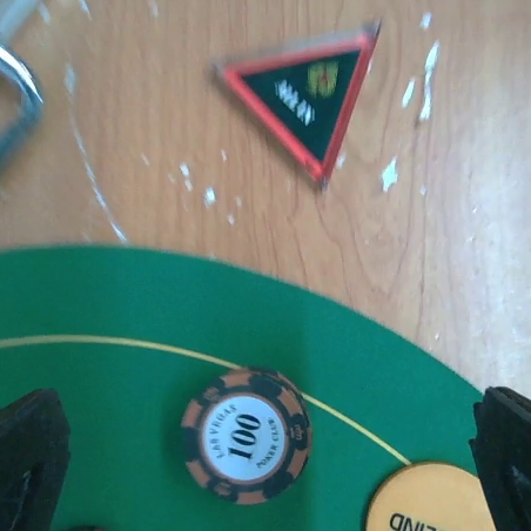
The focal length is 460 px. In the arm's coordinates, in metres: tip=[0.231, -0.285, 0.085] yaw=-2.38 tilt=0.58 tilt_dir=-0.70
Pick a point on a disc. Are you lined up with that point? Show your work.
Disc: at (248, 434)
Going straight down, the gripper lands at: (279, 383)
Offset right in the image ≈ -0.011 m
Offset up in the image ≈ -0.016 m
Image right, in the arm's axes = (cos(yaw), sin(yaw)) = (cos(-2.38), sin(-2.38)) = (-0.724, -0.690)
Image up, in the arm's axes = (-sin(yaw), cos(yaw)) = (0.690, -0.724)
Move = offset right × image right + offset up × image up = -0.011 × (-0.724, -0.690) + (-0.016) × (0.690, -0.724) = (-0.003, 0.019) m
Target = tip + move = (0.231, -0.285) + (-0.003, 0.019) = (0.228, -0.266) m
Distance to move = √((-0.003)² + 0.019²) = 0.019 m
Lined up (within 0.02 m)? 0.019 < 0.02, so yes
